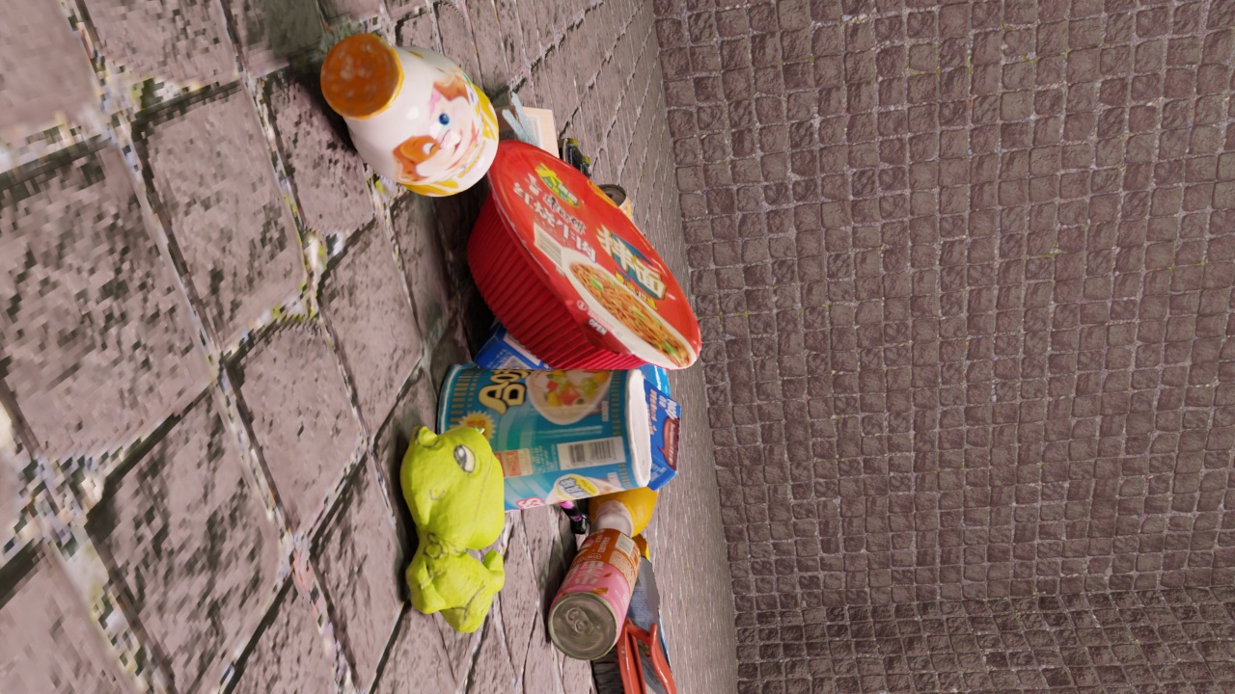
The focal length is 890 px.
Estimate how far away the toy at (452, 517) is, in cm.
45.6
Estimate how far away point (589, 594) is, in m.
0.709
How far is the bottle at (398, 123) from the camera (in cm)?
41.2
